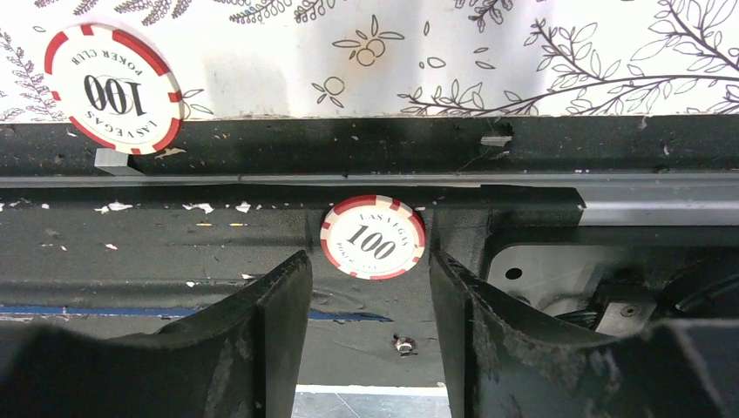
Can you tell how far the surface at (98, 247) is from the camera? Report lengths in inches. Approximately 6.2in
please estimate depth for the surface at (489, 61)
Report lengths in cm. Approximately 10.8cm
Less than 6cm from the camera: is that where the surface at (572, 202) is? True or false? False
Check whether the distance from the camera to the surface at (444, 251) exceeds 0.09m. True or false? True
